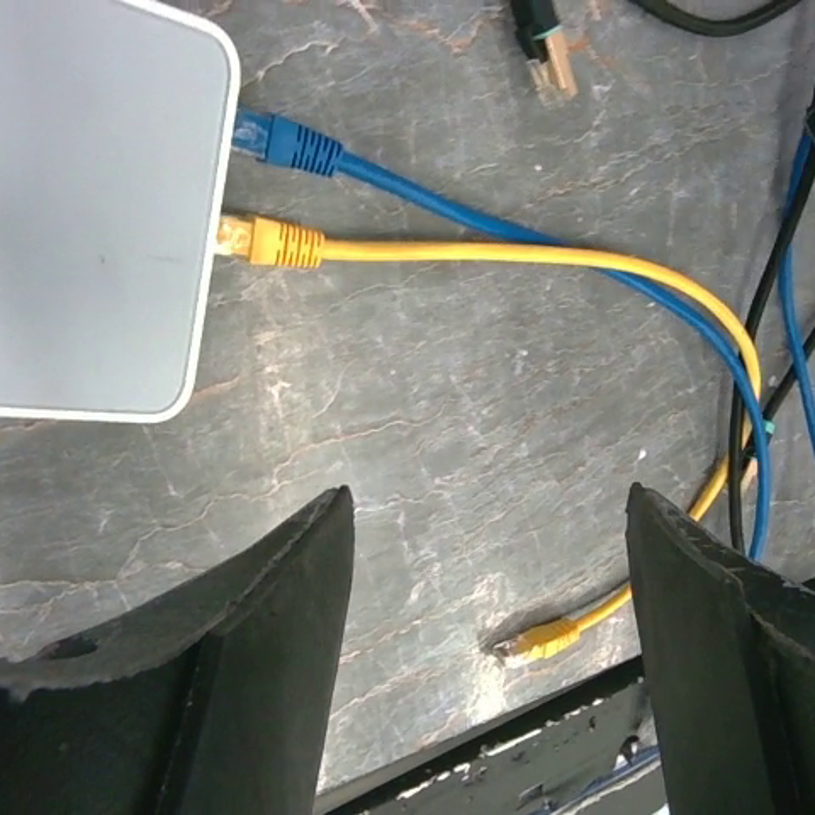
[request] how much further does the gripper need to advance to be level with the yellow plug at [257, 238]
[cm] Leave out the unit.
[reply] 9.2
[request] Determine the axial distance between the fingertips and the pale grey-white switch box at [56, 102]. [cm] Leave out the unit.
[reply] 7.8
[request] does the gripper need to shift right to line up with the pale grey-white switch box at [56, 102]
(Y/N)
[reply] N
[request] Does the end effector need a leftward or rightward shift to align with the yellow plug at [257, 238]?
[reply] left
